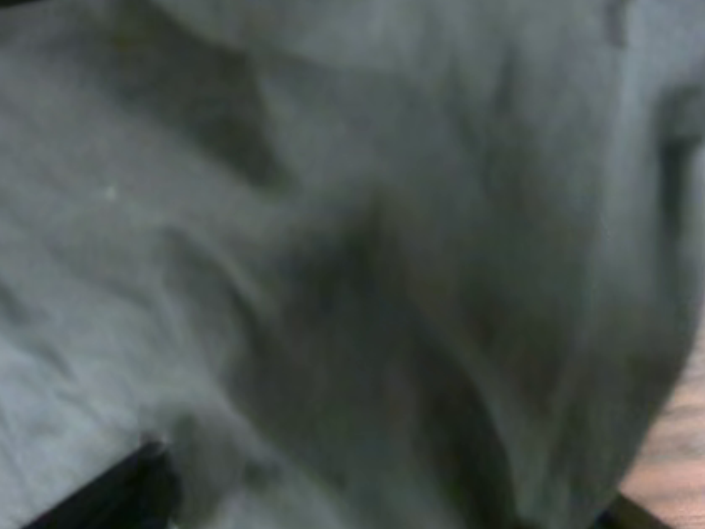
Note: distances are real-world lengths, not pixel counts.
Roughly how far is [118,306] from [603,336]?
128mm

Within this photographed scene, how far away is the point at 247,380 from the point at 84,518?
0.080 m

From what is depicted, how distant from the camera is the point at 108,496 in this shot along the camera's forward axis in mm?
70

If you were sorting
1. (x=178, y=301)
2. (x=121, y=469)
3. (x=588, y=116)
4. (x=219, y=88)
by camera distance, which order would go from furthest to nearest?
(x=178, y=301) > (x=219, y=88) > (x=588, y=116) > (x=121, y=469)

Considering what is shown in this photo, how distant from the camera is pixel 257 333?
5.56 inches

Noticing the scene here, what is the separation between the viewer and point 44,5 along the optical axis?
134 millimetres

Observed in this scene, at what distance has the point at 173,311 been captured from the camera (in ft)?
0.491

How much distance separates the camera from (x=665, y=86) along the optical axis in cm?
9.4

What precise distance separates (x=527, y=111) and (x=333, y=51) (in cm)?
4.2

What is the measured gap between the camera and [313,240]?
131mm

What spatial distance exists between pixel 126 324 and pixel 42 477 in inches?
3.23

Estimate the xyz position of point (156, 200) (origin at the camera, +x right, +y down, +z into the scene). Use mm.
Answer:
(-52, -17, 144)

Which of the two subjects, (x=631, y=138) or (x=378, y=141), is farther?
(x=378, y=141)

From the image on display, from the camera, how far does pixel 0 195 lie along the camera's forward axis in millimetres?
163

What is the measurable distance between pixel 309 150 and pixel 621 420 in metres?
0.089

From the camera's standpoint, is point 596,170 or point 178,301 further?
point 178,301

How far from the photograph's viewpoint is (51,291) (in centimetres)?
16.6

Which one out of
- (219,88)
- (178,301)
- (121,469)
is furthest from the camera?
(178,301)

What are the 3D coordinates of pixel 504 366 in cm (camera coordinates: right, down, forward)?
(3.4, 2.3, 12.1)

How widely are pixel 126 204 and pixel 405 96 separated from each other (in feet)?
0.270

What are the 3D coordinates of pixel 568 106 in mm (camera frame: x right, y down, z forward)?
(40, -29, 100)

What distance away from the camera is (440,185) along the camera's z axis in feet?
0.381

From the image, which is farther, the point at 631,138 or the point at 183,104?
the point at 183,104
